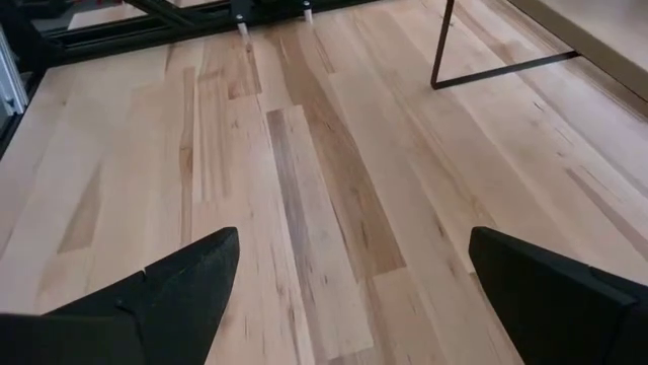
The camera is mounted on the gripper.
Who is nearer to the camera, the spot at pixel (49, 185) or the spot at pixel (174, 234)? The spot at pixel (174, 234)
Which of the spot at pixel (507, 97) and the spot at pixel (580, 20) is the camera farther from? The spot at pixel (507, 97)
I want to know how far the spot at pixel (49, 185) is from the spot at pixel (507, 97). 20.8 inches
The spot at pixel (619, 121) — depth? 13.6 inches
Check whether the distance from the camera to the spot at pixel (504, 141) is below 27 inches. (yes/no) Yes
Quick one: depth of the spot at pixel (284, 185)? 13.1 inches
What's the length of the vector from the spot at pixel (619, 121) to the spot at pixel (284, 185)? 14.1 inches
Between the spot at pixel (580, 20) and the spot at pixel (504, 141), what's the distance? 6.0 inches
